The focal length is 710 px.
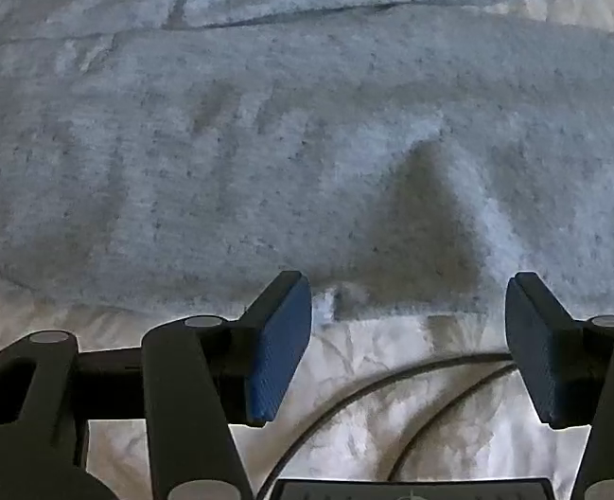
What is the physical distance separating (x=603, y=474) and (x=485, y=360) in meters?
0.288

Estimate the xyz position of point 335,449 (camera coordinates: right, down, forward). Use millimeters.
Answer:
(12, 103, 352)

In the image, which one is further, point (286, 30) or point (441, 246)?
point (286, 30)

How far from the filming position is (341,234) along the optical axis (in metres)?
0.387

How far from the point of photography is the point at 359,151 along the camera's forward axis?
39.8 centimetres

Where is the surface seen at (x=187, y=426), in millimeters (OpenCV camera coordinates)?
(-14, 21, 81)

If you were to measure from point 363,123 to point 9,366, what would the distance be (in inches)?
12.92

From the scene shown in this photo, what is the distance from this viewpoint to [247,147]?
0.416 meters

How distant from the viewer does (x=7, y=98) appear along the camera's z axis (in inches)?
18.57

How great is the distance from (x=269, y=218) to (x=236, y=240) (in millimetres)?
23

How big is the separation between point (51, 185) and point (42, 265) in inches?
2.16

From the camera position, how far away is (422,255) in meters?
0.369

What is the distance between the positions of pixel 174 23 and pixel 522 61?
233 mm

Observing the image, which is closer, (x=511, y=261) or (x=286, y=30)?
(x=511, y=261)

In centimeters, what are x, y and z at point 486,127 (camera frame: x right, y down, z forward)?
(10.1, -6.8, 38.2)

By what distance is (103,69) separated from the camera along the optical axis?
45.8 centimetres

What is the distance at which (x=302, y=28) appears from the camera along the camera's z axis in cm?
43.0

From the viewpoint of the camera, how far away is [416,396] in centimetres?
35.1

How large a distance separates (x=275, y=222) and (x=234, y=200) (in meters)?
0.030

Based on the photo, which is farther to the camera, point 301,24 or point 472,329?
point 301,24

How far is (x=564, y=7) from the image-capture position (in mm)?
396
